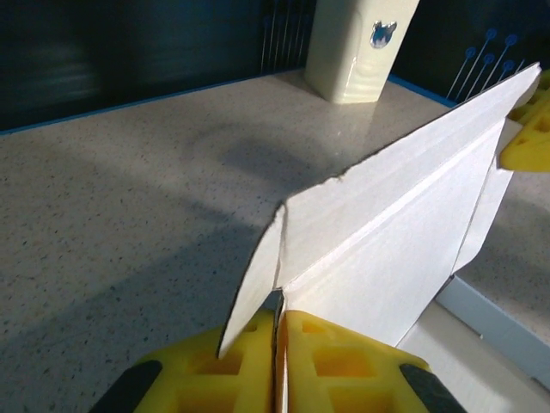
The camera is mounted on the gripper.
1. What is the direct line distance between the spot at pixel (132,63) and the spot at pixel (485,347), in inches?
21.2 in
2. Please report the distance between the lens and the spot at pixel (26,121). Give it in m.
0.424 m
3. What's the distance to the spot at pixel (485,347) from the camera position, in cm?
27.1 cm
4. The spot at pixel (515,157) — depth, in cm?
20.8 cm
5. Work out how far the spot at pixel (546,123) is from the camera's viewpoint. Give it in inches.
7.9 in
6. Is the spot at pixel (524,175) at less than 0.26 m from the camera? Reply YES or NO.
NO
